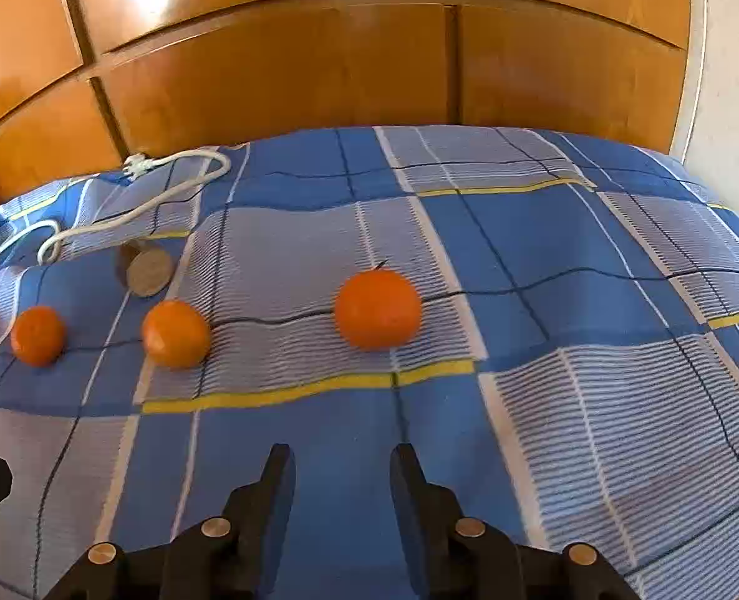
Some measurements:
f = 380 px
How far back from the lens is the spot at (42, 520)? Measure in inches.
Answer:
About 4 in
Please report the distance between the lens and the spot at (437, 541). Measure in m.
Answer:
About 0.07 m
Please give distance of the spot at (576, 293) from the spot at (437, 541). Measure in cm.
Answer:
About 18 cm
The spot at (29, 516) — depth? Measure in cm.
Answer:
About 11 cm
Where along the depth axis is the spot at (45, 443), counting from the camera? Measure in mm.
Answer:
About 143 mm
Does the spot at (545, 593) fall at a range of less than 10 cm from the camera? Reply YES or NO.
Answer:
YES
